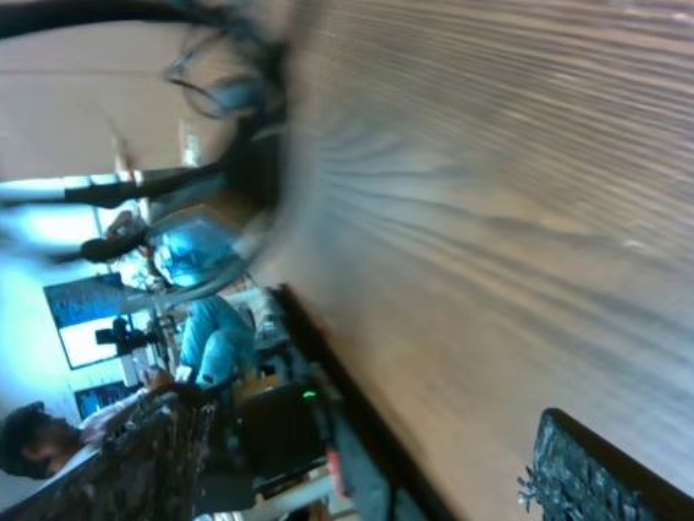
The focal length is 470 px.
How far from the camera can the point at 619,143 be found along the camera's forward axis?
0.463 feet

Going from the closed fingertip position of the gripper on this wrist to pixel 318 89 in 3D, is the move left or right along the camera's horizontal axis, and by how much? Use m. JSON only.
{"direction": "left", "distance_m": 0.024}

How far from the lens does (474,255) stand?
213 millimetres

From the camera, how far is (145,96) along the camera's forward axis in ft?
2.227

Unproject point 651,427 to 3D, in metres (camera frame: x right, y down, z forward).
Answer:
(0.102, 0.056, 0.150)

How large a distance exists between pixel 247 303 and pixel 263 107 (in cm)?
19.9

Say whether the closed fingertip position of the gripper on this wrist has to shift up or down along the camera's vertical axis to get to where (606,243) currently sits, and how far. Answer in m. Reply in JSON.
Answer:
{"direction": "up", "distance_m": 0.040}

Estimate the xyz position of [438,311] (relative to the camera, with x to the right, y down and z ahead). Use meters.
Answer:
(0.049, 0.027, 0.248)

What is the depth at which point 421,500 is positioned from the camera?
0.296 m

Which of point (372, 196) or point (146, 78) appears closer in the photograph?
point (372, 196)

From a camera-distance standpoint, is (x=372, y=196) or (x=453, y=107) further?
(x=372, y=196)

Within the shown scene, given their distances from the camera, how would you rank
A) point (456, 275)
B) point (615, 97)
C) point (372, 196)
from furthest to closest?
point (372, 196) → point (456, 275) → point (615, 97)

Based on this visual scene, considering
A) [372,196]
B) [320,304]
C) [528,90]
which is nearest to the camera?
[528,90]

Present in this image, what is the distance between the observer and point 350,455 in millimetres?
333

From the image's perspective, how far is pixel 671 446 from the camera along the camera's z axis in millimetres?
145

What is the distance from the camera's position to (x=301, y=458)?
0.350m

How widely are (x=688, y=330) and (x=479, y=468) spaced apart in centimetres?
14.4

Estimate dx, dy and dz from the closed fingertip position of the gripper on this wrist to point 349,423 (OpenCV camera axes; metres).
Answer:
(-0.003, 0.080, 0.236)

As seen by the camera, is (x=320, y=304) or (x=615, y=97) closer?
(x=615, y=97)

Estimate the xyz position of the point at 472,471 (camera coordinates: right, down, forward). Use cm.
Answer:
(6.8, 11.3, 24.8)

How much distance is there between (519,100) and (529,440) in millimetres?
145

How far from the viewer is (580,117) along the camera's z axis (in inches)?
5.94

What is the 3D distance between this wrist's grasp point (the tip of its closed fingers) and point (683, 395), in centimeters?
10.8

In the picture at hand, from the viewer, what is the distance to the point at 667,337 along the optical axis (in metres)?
0.139

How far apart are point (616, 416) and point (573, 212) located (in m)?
0.074

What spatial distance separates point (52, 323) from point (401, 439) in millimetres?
2243

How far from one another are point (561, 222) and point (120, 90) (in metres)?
0.673
